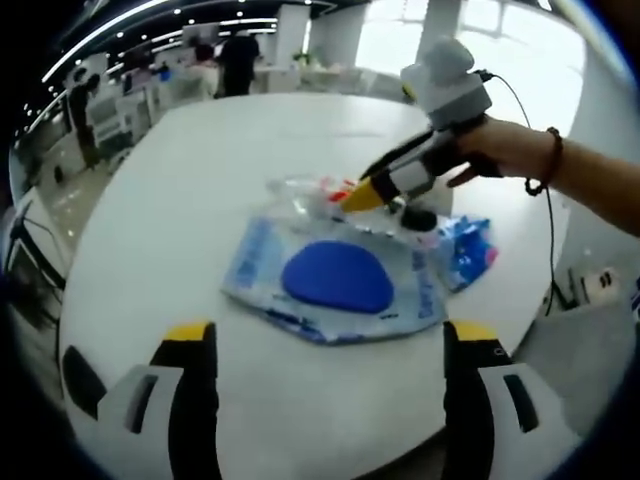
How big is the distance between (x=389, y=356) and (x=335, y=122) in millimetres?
610

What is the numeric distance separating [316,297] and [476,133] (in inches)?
8.09

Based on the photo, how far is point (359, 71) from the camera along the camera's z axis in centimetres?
209.3

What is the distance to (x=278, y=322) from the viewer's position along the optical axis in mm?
174

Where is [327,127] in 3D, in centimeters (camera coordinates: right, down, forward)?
(-0.2, -29.4, 53.2)

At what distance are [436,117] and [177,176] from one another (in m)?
0.404

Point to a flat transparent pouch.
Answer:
[335, 280]

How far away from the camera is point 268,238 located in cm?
22.0

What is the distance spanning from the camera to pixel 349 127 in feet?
1.838

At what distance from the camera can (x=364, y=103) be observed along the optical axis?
0.880 m

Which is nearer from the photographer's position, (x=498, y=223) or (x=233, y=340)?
(x=233, y=340)

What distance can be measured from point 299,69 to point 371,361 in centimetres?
339.8

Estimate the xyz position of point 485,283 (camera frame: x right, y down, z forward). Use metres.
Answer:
(0.224, 0.070, 0.237)

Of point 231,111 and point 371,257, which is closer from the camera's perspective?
point 371,257

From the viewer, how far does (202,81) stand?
1.442 meters

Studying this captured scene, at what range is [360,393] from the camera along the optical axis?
0.141 metres

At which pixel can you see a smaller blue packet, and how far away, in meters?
(465, 250), 0.250 meters

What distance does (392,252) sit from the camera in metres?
0.242

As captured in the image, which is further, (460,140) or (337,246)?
(337,246)
